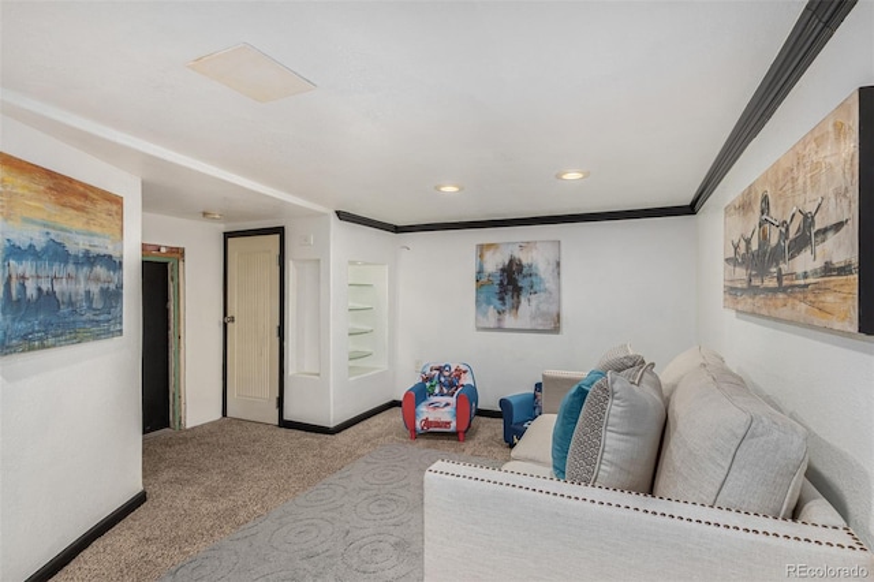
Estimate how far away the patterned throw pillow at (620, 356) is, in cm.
229.5
